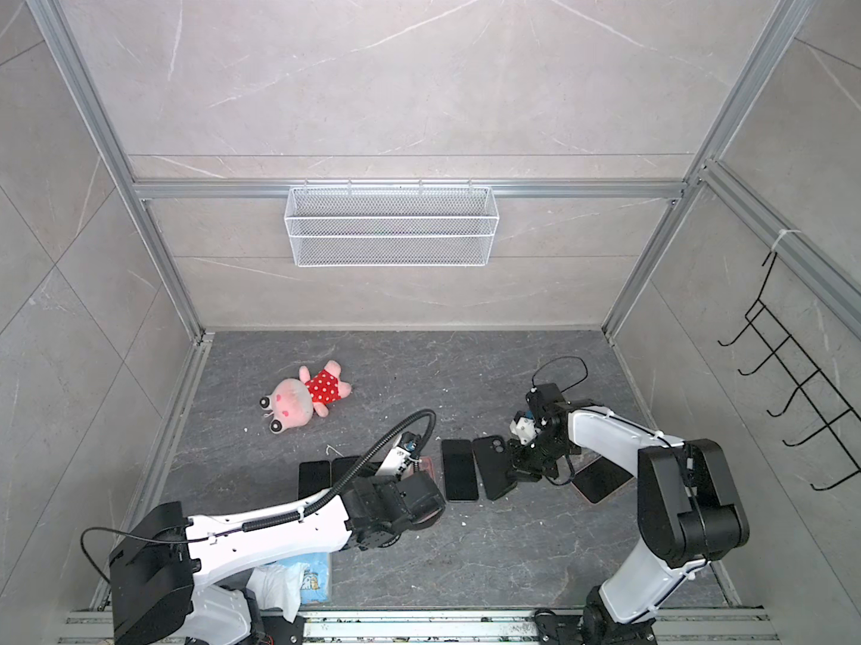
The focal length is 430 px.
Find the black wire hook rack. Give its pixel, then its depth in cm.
(785, 351), 73.7 cm
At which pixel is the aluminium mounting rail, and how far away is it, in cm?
(425, 639), 76.3 cm
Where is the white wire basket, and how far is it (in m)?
(404, 231), 1.026 m
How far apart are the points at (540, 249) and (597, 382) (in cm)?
37.5
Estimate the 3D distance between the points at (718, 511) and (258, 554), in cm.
51.3
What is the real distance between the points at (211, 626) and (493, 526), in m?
0.547
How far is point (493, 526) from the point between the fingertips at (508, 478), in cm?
10.9
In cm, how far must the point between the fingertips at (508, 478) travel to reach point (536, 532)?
11.7
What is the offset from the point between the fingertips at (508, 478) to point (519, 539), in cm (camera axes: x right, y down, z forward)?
0.3, 10.6, -6.4
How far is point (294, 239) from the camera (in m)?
0.904
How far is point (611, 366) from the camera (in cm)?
115.8
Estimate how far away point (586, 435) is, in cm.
66.4
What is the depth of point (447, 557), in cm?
84.2
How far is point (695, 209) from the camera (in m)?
0.961
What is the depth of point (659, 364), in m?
1.075
